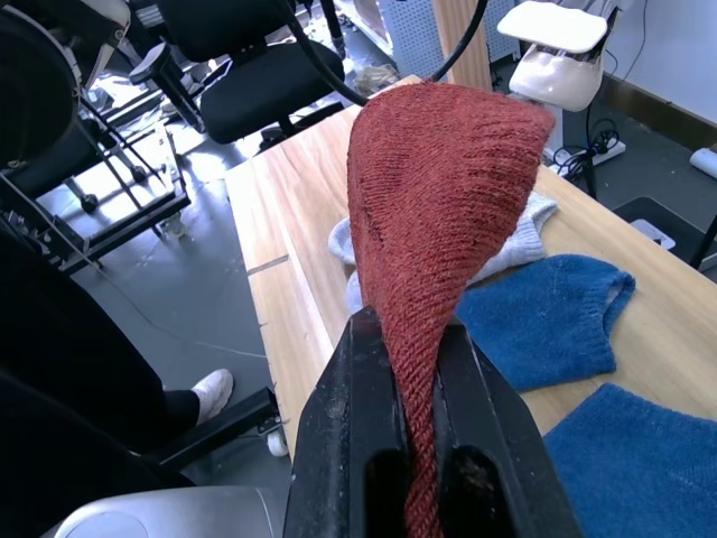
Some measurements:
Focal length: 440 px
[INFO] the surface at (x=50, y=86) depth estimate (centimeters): 18.9
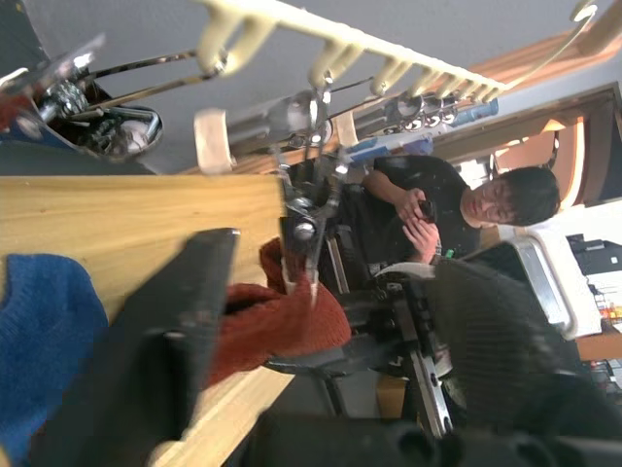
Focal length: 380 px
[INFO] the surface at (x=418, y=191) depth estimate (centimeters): 97.2
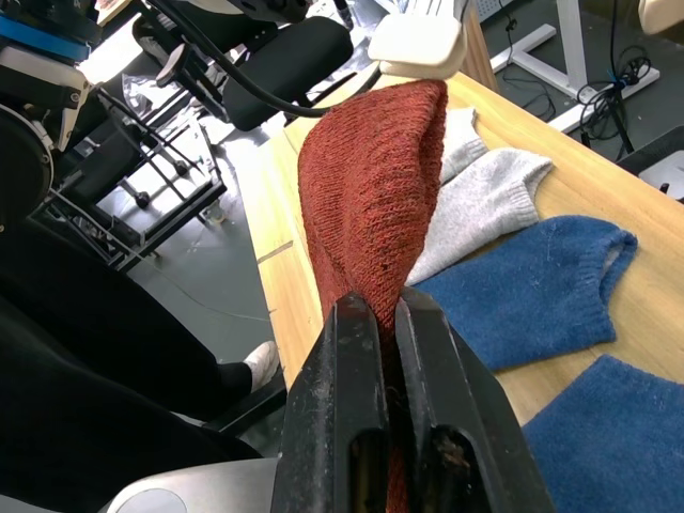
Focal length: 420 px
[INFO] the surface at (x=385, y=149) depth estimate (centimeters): 9.5
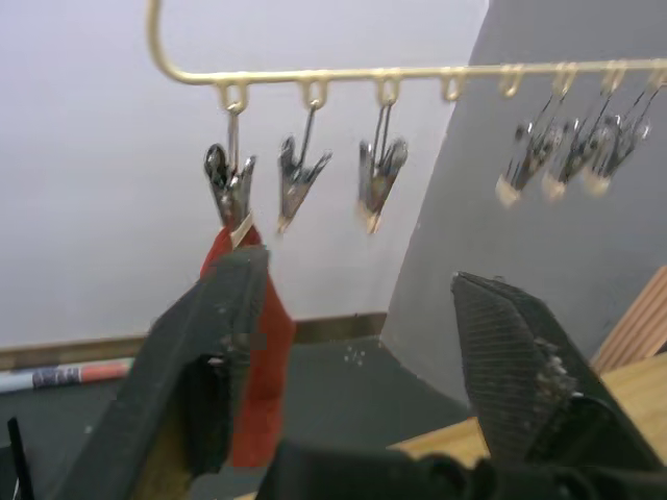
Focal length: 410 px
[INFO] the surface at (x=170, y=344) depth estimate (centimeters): 6.3
